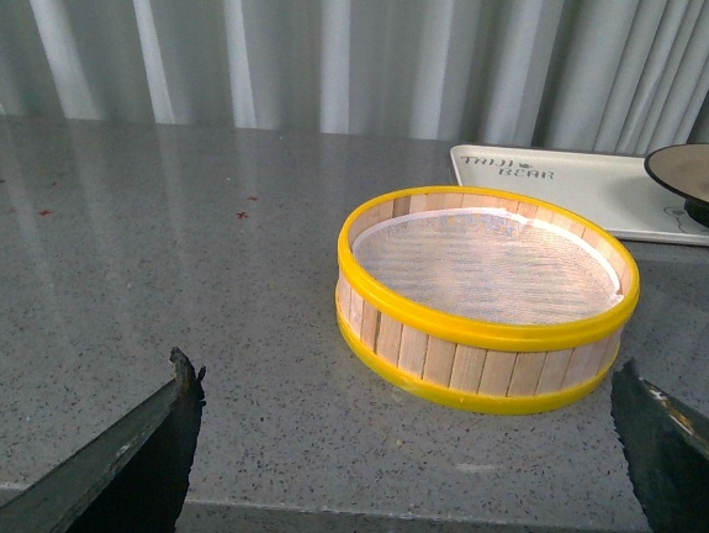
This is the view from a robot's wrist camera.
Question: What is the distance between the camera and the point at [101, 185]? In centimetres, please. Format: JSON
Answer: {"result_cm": 59.8}

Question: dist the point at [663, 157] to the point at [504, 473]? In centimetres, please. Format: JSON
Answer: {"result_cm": 53.5}

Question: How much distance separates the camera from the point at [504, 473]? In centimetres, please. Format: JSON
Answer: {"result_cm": 27.1}

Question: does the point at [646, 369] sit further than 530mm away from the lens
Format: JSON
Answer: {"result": false}

